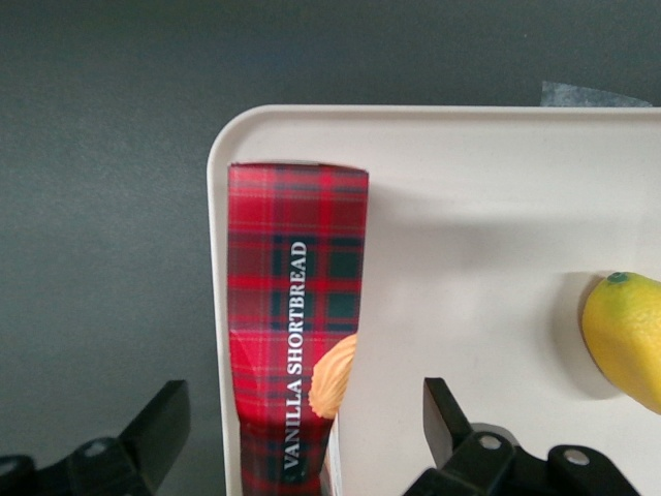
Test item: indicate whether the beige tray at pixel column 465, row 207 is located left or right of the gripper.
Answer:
Right.
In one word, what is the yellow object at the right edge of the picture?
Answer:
Lemon
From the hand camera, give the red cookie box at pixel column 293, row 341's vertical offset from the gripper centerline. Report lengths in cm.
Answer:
Up: 3.3 cm.
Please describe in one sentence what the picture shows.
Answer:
The picture shows a red tartan package of vanilla shortbread and a yellow lemon on an off-white tray, which rests on a dark grey surface, with two black gripper fingers visible at the bottom.
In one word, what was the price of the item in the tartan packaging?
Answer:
Unknown
